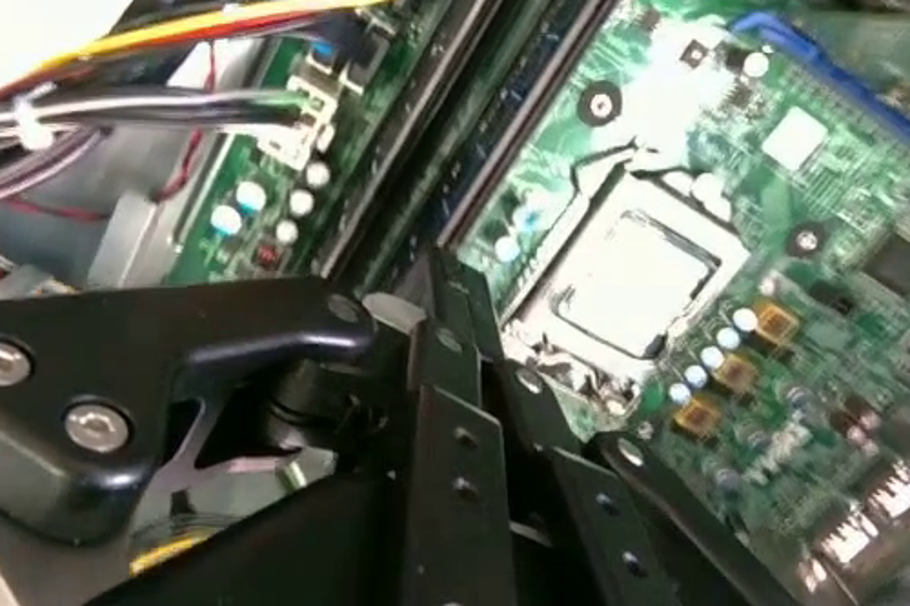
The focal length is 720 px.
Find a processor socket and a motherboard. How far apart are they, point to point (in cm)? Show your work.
Processor socket: at (636, 261), depth ≈ 20.5 cm
Motherboard: at (712, 217), depth ≈ 20.1 cm
Gap in the image plane ≈ 2.3 cm
Depth gap = 20.5 − 20.1 = 0.4 cm
Distance = √(gap in the image plane² + depth gap²) = √(2.3² + 0.4²) = 2.3 cm
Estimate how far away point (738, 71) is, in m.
0.186
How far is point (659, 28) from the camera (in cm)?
18.3
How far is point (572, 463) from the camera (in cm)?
10.2
